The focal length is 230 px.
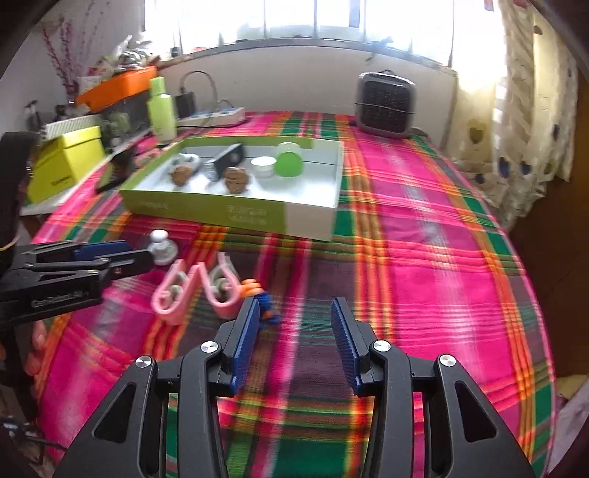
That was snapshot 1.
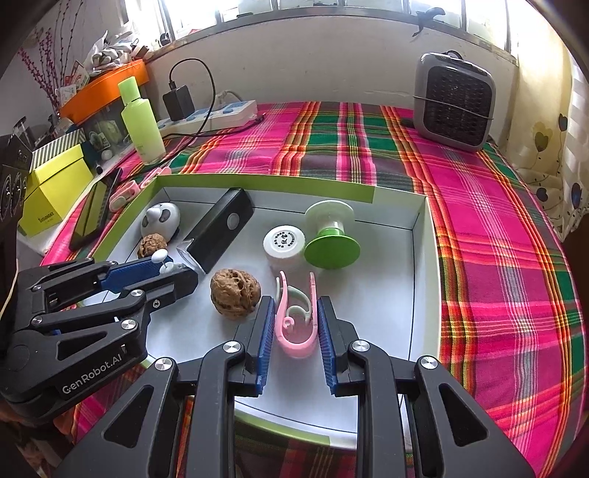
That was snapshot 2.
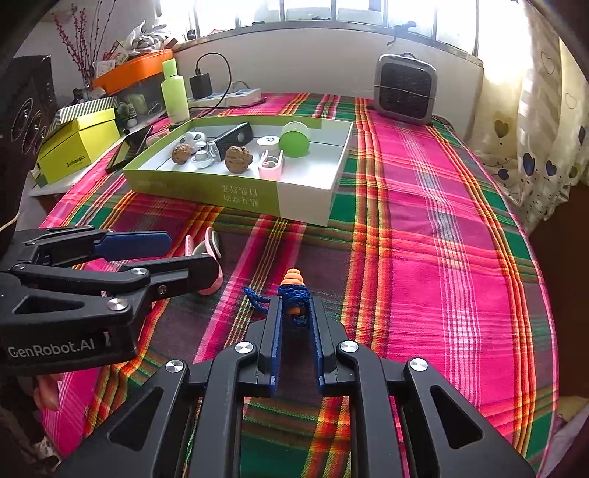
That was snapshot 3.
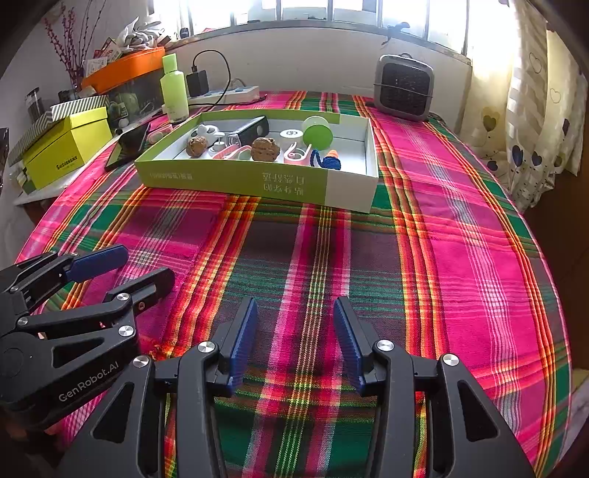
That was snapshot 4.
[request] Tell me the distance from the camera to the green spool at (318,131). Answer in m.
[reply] 0.226 meters
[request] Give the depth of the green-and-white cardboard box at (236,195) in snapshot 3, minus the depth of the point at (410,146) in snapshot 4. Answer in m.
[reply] -0.093 meters
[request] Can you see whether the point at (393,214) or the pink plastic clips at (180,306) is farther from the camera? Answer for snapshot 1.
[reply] the point at (393,214)
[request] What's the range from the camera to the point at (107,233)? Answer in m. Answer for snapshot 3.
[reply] 0.110 meters
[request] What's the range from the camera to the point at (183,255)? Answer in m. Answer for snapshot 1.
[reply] 0.180 meters
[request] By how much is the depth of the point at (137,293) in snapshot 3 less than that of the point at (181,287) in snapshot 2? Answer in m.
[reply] 0.060 meters
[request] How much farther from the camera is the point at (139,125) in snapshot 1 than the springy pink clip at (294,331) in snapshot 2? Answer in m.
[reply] 0.402 meters
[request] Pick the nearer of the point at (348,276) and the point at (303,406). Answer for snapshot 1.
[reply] the point at (303,406)
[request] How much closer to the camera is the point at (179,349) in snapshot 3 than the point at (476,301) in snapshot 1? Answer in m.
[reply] 0.025 meters
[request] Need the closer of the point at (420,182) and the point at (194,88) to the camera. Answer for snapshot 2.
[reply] the point at (420,182)
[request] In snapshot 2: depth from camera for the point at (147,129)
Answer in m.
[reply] 0.259 meters
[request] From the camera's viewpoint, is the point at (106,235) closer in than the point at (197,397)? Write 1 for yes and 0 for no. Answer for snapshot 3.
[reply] 0
